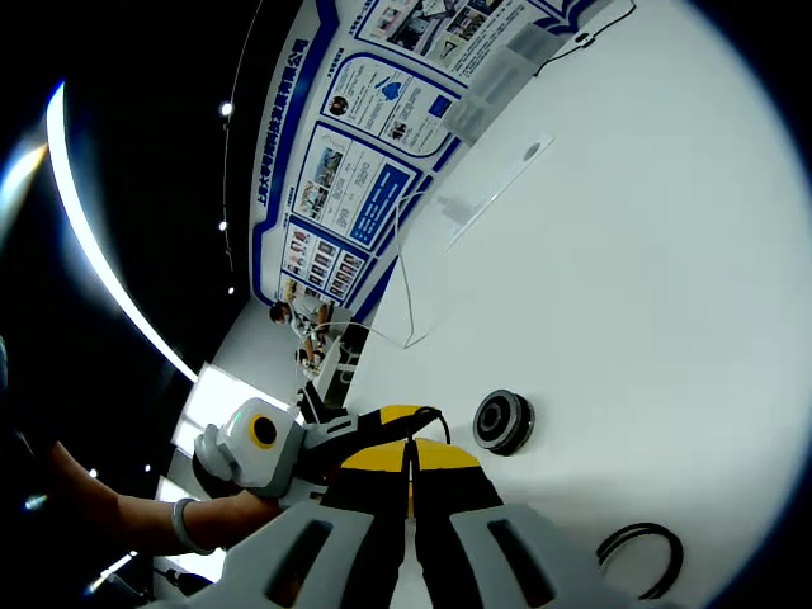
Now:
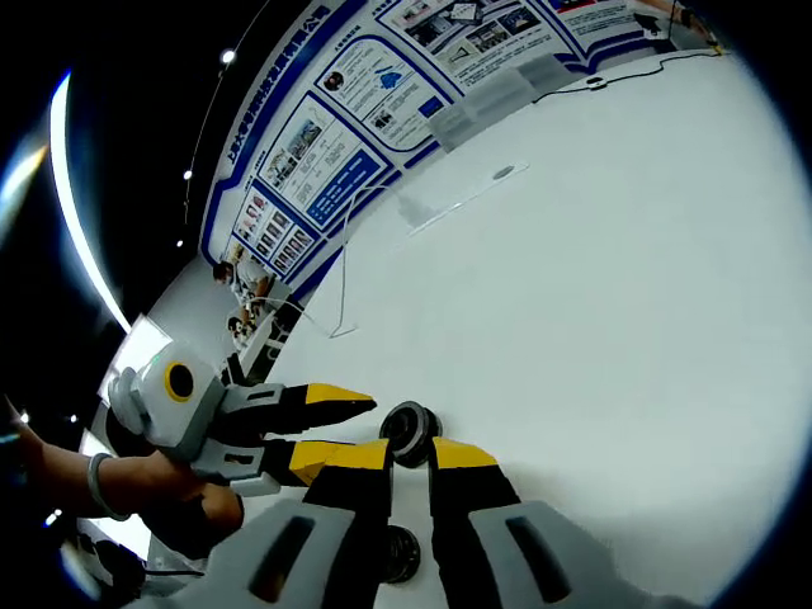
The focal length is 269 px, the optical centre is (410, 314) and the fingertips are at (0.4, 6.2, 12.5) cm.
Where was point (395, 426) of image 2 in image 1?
[487, 417]
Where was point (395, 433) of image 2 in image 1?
[488, 423]
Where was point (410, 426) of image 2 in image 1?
[503, 414]
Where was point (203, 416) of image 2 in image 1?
[288, 457]
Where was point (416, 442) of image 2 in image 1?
[511, 429]
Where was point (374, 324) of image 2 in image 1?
[447, 324]
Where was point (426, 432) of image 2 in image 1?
[520, 417]
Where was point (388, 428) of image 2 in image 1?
[481, 420]
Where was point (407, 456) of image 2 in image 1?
[505, 443]
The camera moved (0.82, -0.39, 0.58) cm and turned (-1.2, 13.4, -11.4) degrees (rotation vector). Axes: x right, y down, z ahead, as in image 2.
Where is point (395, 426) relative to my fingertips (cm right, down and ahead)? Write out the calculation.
Match in image 1: (487, 417)
Lens distortion: too large to triangulate
Depth: about 16.6 cm
Right of the camera: about -1.0 cm
Down from the camera: about 7.4 cm
Offset = (right, down, depth) - fingertips = (-1.0, 7.4, 16.6) - (0.4, 6.2, 12.5) = (-1.4, 1.2, 4.1) cm
Would the fingertips close on that exact spot? no
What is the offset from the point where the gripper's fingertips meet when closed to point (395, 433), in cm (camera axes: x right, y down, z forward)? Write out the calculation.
Match in image 1: (488, 423)
Lens distortion: too large to triangulate
Depth: about 16.1 cm
Right of the camera: about -1.0 cm
Down from the camera: about 7.7 cm
Offset = (right, down, depth) - fingertips = (-1.0, 7.7, 16.1) - (0.4, 6.2, 12.5) = (-1.4, 1.5, 3.6) cm
Would the fingertips close on that exact spot? no
